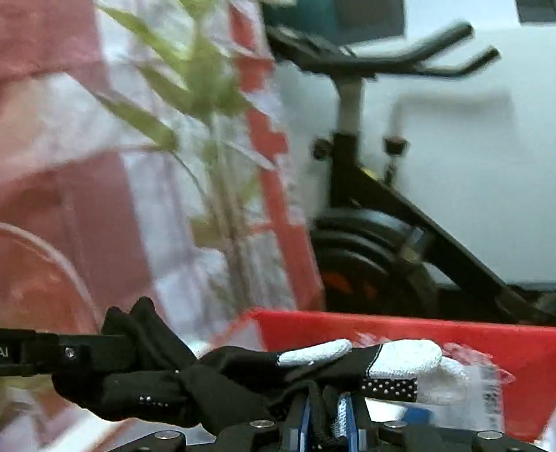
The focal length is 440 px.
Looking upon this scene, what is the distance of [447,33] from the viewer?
56.3cm

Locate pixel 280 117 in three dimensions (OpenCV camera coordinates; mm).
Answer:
(1, -215, 844)

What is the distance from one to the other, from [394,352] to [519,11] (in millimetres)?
1185

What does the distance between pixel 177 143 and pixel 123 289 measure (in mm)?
229

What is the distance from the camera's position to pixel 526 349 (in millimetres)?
270

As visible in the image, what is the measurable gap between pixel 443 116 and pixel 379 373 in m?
1.034

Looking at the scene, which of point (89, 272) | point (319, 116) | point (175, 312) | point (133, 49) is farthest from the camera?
point (319, 116)

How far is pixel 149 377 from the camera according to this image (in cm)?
19.0

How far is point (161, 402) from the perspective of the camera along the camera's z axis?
0.180m

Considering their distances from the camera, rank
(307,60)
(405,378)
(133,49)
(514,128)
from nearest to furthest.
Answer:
(405,378) < (133,49) < (307,60) < (514,128)

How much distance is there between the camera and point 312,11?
4.402ft

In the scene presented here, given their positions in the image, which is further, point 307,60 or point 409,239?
point 409,239

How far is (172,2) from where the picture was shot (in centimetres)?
62.6

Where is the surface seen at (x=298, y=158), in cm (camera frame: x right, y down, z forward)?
(4.5, -15.9, 101.2)

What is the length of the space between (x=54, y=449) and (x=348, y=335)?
1.269 feet

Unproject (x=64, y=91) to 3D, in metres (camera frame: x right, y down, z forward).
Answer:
(-0.270, -0.178, 0.487)

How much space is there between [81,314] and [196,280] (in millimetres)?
205

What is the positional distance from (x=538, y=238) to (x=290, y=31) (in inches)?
30.96

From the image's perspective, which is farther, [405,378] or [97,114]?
[97,114]

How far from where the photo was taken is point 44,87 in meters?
0.463

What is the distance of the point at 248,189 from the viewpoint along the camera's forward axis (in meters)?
0.768

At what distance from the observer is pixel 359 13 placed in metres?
1.241

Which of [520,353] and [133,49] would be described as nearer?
[520,353]
